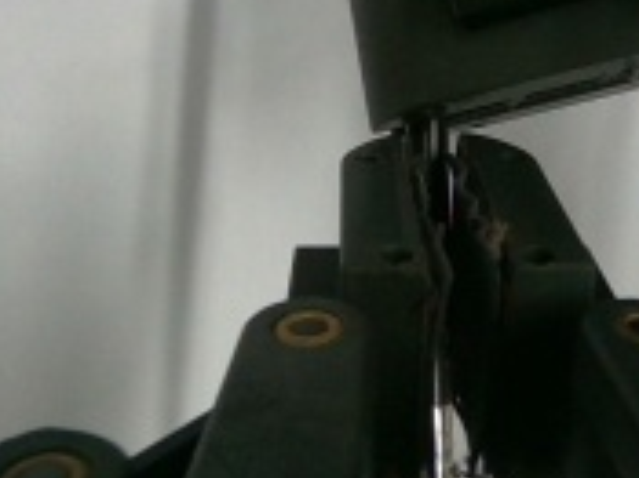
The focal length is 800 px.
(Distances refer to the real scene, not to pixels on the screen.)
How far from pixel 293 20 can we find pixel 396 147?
0.100m

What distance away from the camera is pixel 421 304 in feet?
0.249

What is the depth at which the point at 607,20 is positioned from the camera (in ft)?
0.278

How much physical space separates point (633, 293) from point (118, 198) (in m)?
0.133

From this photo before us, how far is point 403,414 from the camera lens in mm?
79

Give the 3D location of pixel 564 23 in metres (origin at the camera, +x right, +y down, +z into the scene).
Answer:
(0.025, -0.022, 0.078)

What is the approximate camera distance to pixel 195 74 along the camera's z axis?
180 mm

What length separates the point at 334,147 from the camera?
18.8 centimetres

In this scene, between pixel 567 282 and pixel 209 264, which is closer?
pixel 567 282

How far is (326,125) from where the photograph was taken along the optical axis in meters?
0.187

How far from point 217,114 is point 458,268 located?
0.108 meters

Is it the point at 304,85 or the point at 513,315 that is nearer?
the point at 513,315

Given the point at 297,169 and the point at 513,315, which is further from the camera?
the point at 297,169

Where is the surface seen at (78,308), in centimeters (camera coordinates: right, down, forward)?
(-5.4, 1.5, 18.4)

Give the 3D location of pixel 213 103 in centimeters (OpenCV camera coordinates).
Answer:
(-2.4, -3.1, 18.2)

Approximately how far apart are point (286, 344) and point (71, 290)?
125 mm

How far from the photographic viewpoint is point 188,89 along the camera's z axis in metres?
0.180

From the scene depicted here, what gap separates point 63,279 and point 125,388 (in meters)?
0.029

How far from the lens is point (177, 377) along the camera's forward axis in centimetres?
19.1

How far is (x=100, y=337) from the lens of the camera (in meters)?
0.186

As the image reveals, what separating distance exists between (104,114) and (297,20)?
0.161 feet
